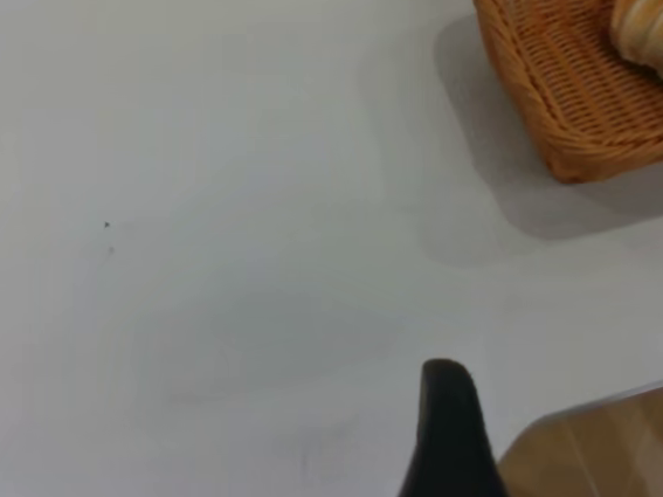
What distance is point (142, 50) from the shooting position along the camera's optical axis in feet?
1.815

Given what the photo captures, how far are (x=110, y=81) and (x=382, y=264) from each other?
0.254 metres

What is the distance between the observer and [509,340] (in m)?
0.433

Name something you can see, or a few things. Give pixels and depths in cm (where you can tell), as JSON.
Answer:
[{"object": "basket", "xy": [556, 88]}, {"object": "bread", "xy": [654, 29], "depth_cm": 47.4}]

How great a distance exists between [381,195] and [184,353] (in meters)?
0.166

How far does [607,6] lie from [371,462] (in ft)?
1.220

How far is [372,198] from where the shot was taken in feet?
1.592

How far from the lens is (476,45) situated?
1.784 feet

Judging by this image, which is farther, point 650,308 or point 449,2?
point 449,2

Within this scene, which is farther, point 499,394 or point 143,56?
point 143,56

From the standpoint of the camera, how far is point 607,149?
0.386 metres

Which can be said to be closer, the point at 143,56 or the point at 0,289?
the point at 0,289

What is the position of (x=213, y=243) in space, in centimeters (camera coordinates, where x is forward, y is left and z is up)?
(47.4, 7.8, 0.3)

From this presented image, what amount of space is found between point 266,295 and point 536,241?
177mm

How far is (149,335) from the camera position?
1.465ft

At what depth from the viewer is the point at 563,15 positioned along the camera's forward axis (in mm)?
528

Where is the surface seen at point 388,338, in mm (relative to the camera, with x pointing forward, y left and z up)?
(437, -35, -55)

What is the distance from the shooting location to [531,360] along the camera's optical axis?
427mm
